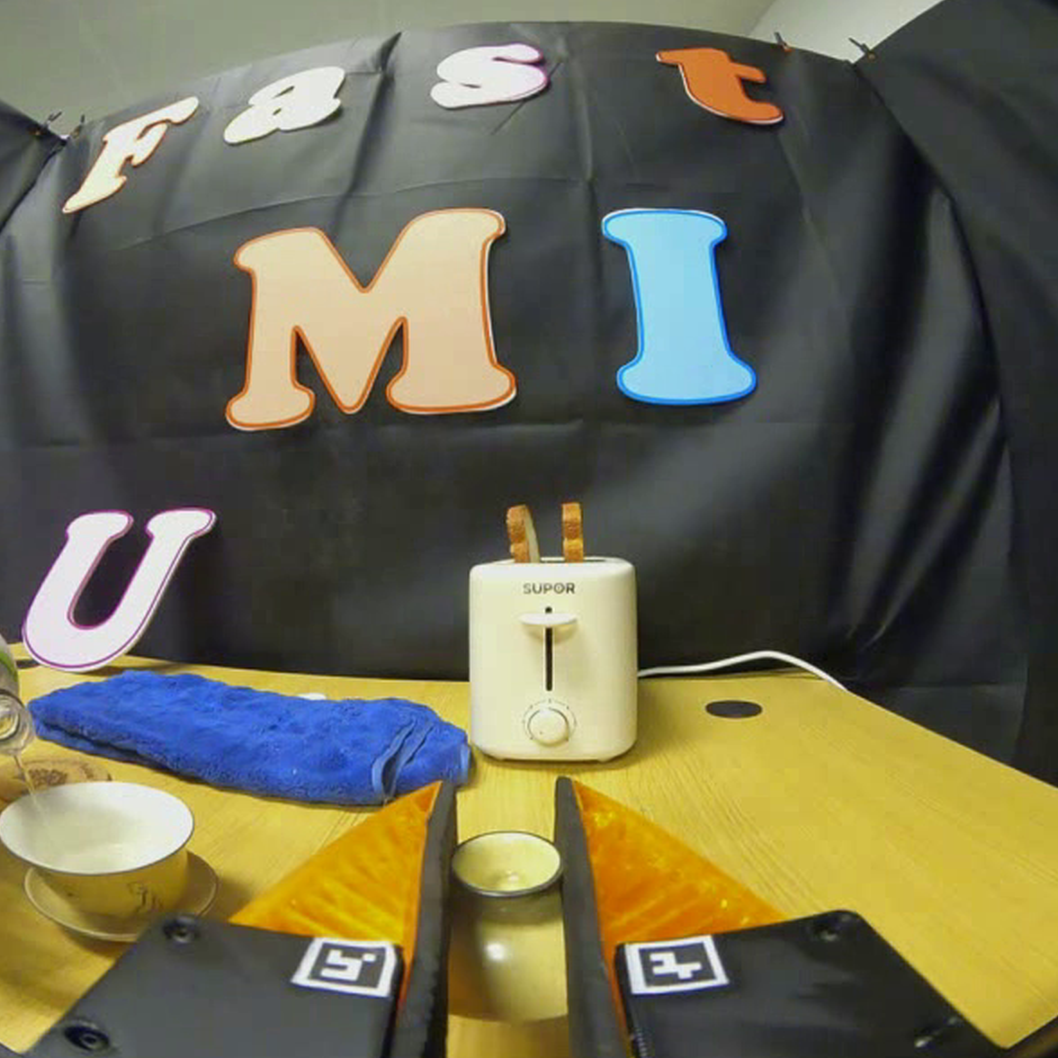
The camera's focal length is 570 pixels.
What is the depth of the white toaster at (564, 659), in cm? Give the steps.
True size ≈ 12.7 cm
Edge pixels: (471, 661), (636, 658)
Size in pixels = sqrt((636 - 471)^2 + (661 - 658)^2) = 165 px
Depth = focal length * true size / size in pixels = 570 * 12.7 / 165 = 43.9 cm
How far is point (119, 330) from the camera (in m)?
0.69
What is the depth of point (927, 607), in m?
0.55
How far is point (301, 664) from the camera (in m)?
0.76
